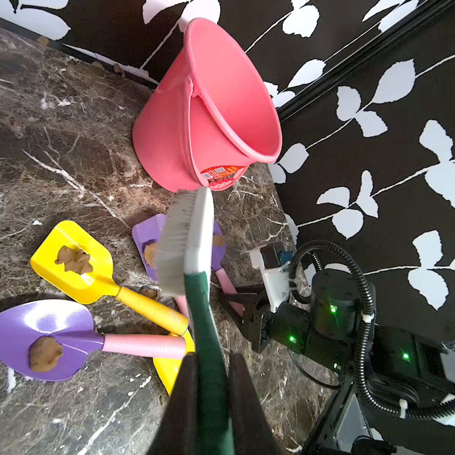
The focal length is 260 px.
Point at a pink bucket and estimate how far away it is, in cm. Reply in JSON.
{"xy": [207, 128], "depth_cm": 31.7}
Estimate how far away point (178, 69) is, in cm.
32.2
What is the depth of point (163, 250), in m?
0.13
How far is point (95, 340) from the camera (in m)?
0.28
